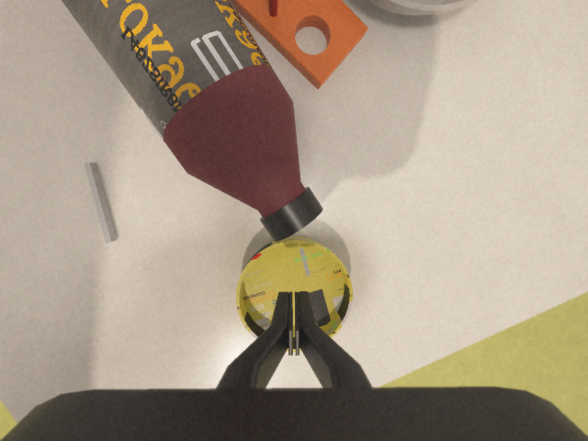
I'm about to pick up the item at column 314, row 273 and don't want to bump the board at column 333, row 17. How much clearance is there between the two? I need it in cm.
8.7
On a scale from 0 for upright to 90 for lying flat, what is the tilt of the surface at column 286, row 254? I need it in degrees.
90
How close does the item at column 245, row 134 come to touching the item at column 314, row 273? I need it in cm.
0.8
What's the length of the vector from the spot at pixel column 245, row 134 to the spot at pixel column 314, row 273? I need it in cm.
9.9
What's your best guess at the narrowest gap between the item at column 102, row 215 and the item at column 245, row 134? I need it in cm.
5.1
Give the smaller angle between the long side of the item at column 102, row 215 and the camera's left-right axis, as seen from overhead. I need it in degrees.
81
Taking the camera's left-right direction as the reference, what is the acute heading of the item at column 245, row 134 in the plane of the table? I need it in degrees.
56
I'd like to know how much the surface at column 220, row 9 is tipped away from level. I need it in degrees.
45
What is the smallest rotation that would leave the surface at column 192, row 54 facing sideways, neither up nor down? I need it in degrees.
84
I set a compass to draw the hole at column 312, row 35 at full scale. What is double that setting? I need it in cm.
1.9
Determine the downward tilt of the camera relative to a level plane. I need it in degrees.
81
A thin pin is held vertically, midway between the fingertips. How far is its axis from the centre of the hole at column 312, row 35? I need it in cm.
13.8
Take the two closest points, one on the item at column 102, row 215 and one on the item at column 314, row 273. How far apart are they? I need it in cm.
7.6
